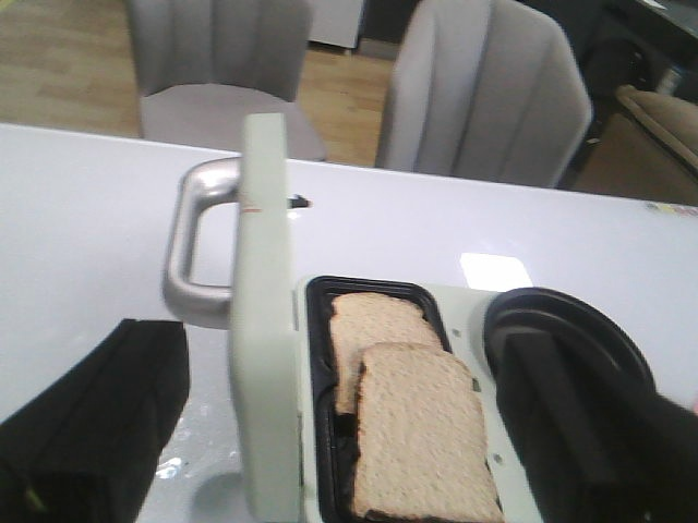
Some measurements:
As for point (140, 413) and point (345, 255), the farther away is point (345, 255).
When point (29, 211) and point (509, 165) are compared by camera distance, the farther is point (509, 165).
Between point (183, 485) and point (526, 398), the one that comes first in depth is point (526, 398).
